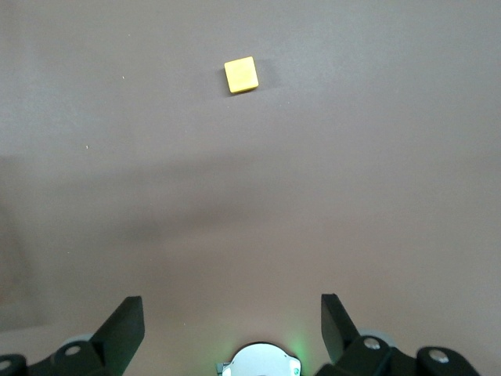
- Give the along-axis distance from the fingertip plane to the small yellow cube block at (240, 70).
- 38 cm
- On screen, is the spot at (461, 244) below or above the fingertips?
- above
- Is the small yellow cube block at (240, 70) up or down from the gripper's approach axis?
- up
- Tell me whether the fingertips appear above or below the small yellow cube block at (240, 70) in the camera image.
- below
